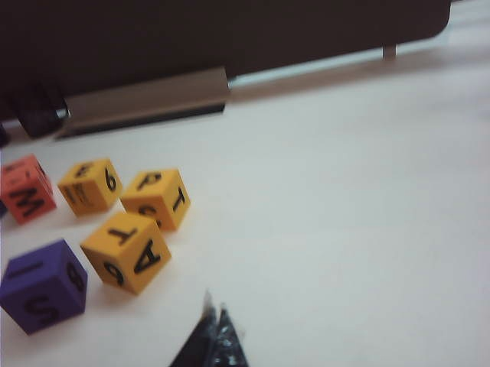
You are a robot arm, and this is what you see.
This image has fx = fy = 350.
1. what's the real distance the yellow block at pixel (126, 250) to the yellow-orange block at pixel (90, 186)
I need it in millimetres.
165 millimetres
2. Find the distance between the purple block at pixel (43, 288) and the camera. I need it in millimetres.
295 millimetres
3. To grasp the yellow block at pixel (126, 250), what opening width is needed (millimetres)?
73 millimetres
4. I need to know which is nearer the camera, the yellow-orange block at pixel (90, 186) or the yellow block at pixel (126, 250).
The yellow block
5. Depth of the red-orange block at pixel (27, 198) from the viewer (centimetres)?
46.5 centimetres
